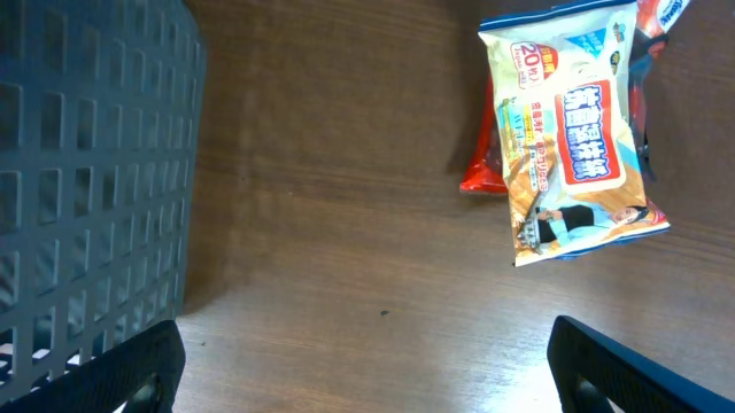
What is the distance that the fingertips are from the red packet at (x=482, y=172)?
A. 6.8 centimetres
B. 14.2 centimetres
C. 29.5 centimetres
C

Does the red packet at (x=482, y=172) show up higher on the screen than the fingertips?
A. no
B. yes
B

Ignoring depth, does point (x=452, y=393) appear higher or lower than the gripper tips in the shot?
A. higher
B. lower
B

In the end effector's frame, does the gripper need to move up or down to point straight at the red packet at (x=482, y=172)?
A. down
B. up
A

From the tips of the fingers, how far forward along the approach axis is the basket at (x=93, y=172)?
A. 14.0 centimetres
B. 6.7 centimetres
A

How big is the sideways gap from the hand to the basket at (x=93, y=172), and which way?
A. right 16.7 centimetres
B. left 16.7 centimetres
B

